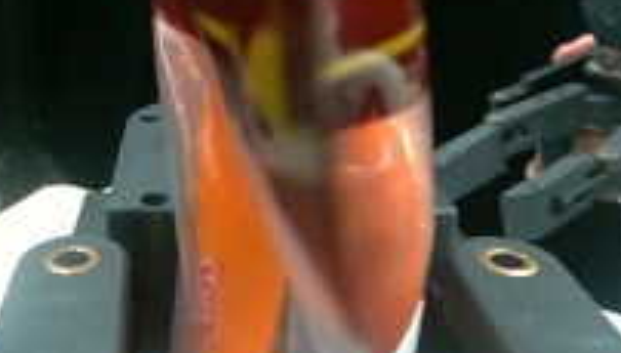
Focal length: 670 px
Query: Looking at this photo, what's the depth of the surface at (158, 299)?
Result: Around 8.5cm.
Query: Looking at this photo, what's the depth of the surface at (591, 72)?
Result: Around 33.7cm.
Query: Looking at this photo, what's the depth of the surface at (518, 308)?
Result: Around 7.3cm.
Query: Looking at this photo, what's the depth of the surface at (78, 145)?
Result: Around 148.3cm.
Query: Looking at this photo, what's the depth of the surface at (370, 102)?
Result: Around 6.2cm.
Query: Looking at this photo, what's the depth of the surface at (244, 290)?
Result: Around 6.8cm.
